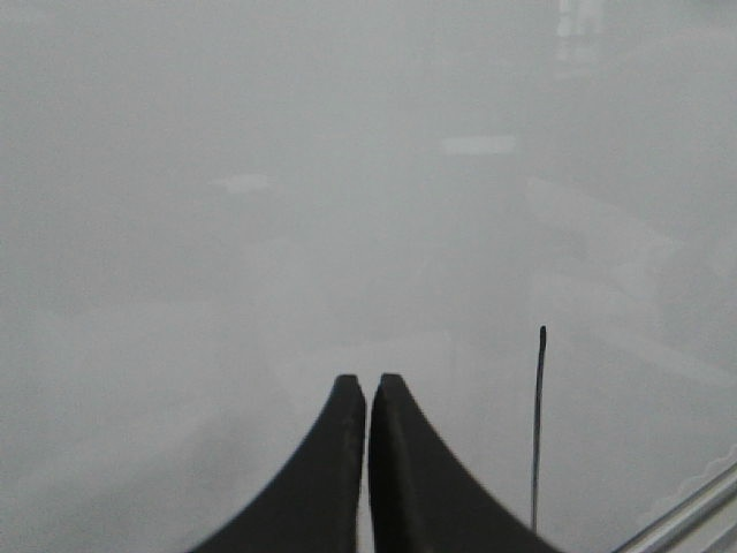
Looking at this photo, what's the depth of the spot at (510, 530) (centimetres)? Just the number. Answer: 6.6
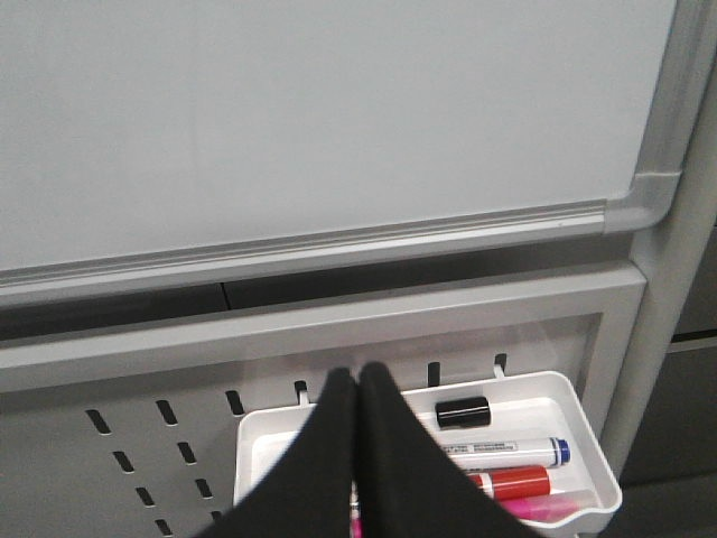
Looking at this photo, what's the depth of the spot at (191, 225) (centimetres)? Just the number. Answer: 24.5
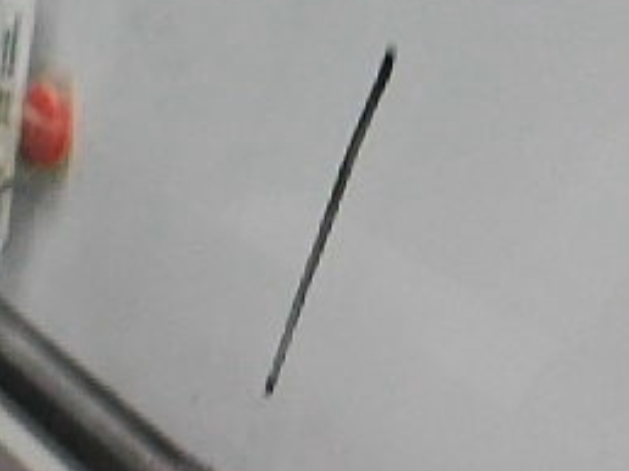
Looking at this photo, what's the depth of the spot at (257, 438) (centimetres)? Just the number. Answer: 36.4
